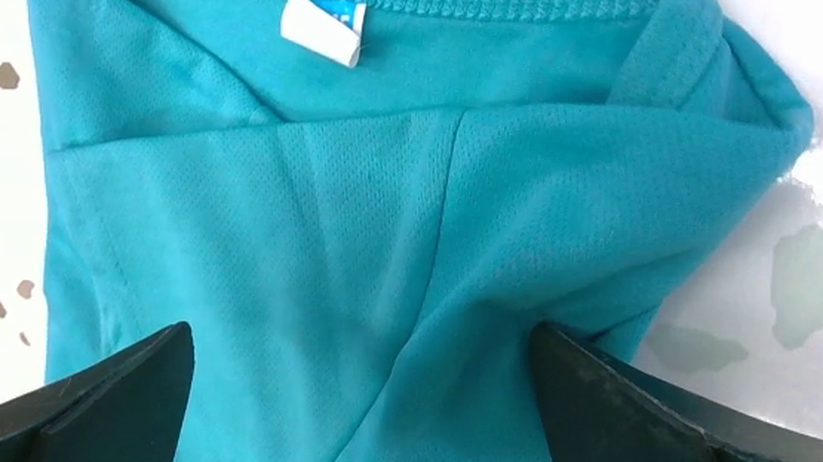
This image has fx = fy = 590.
Camera distance of the teal cloth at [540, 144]?

About 128 millimetres

What depth does the camera see the small white label at?

About 155 millimetres

How far is the small white label displaced sideways from the gripper fingers?

Left: 8 millimetres

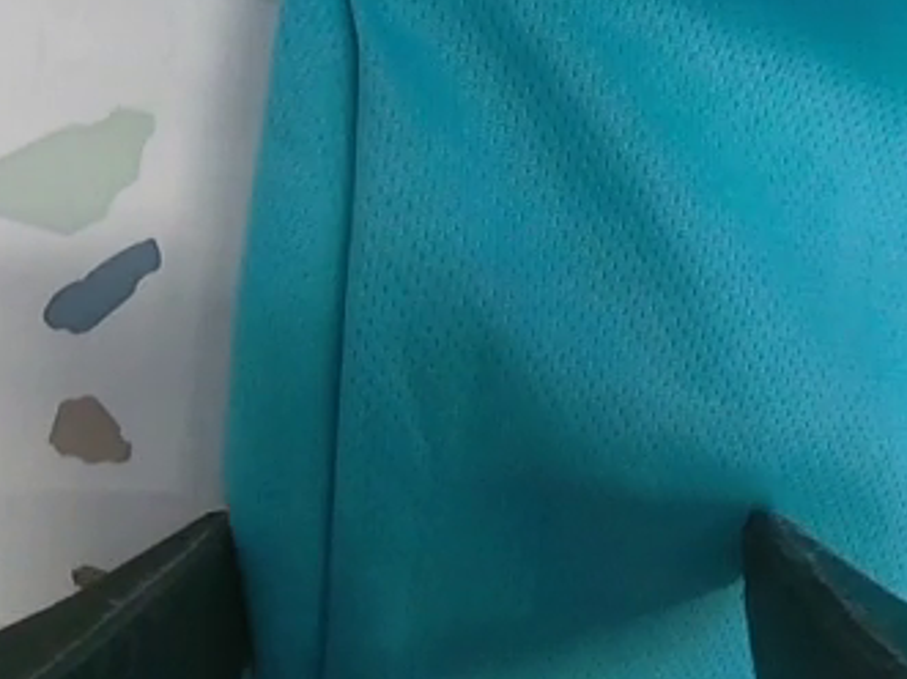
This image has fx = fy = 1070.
Camera distance of the teal cloth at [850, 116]?

About 133 millimetres

How far is the teal cloth displaced sideways from the gripper fingers?

Right: 45 millimetres

